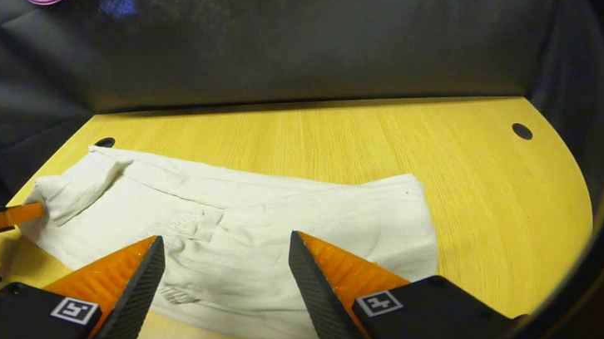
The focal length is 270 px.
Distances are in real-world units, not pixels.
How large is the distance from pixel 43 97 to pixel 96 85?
174mm

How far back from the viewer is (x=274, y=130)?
0.497 meters

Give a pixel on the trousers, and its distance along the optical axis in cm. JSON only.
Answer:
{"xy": [237, 222], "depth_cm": 31.7}

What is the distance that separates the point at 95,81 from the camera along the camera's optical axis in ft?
1.399

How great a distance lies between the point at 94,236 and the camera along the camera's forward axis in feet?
0.948

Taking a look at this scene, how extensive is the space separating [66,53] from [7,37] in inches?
8.31

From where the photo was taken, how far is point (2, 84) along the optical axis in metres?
0.299

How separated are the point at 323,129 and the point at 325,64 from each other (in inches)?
5.39

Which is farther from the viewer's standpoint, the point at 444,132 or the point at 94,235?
the point at 444,132

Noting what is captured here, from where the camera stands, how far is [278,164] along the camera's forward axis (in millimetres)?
431

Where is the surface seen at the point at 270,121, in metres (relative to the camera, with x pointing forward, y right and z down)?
(0.515, -0.060, -0.106)

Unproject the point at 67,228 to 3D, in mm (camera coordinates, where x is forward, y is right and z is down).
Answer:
(291, -349, 127)

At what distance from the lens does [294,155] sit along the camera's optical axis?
1.468ft

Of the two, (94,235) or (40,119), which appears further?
(40,119)

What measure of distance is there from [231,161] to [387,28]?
38.9cm

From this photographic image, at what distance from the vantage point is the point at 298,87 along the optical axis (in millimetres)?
504

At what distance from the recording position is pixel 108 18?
0.314m
